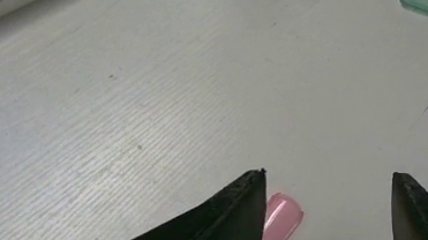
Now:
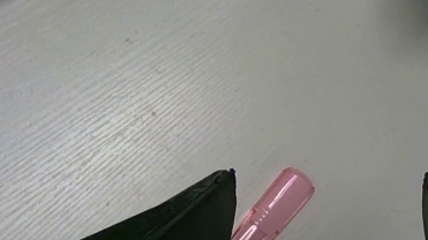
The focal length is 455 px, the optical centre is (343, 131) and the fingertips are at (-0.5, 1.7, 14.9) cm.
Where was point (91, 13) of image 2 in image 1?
[75, 51]
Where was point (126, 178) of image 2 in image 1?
[114, 213]
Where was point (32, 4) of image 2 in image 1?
[16, 45]
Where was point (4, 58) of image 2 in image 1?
out of view
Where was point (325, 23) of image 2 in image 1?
[307, 49]
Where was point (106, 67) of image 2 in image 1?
[91, 104]
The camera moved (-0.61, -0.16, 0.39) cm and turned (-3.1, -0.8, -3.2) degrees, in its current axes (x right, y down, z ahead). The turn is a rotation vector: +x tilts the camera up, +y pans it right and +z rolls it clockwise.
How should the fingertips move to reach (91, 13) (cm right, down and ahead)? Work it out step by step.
In image 1: (75, 51)
Lens distortion: small
With the camera's turn undone = (75, 51) rotated by (3.1, 0.8, 3.2) degrees = (86, 11)
Shift in x = 86 - 91 = -5 px, too small to triangulate
Depth ≈ 30.4 cm
Right of the camera ≈ -17.0 cm
Down from the camera ≈ -8.0 cm
From the fingertips = (right, down, depth) - fingertips = (-17.0, -8.0, 30.4) - (-0.5, 1.7, 14.9) = (-16.5, -9.7, 15.5) cm
Between the fingers? no
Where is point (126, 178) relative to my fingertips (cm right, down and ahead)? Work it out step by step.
In image 1: (114, 213)
Lens distortion: small
With the camera's turn undone = (114, 213) rotated by (3.1, 0.8, 3.2) degrees = (120, 175)
Shift in x = 120 - 126 = -6 px, too small to triangulate
Depth ≈ 29.3 cm
Right of the camera = (x - centre x) · depth / focal length = (126 - 343) · 29.3 / 455 = -14.0 cm
Down from the camera = (y - centre y) · depth / focal length = (178 - 131) · 29.3 / 455 = 3.0 cm
From the fingertips = (right, down, depth) - fingertips = (-14.0, 3.0, 29.3) - (-0.5, 1.7, 14.9) = (-13.5, 1.3, 14.4) cm
Between the fingers? no
